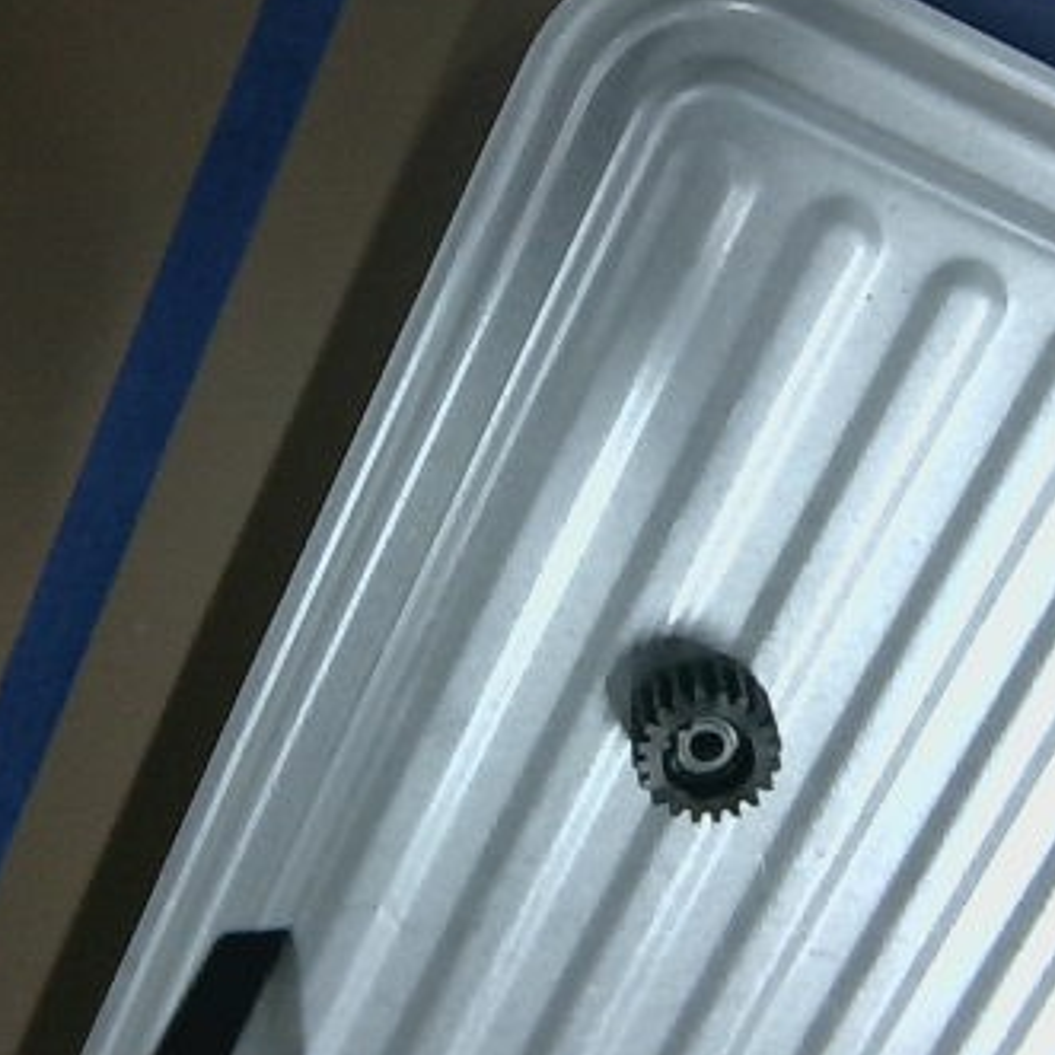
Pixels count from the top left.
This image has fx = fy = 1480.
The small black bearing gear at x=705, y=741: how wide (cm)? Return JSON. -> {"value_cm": 2.0}
